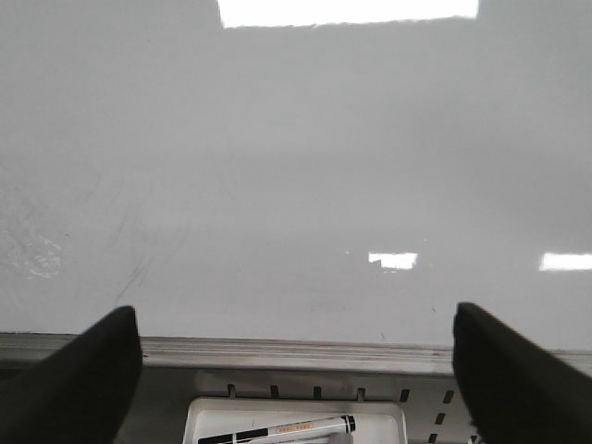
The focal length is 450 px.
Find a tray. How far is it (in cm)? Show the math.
Location: (208, 411)
Opposite edges: (186, 420), (405, 420)
Size in pixels = 405 - 186 = 219 px
Actual size ≈ 19.9 cm
Distance from the camera = focal length × actual size / size in pixels = 450 × 19.9 / 219 = 40.9 cm
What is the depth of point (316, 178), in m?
0.307
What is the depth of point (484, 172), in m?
0.302
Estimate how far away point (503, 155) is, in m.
0.301
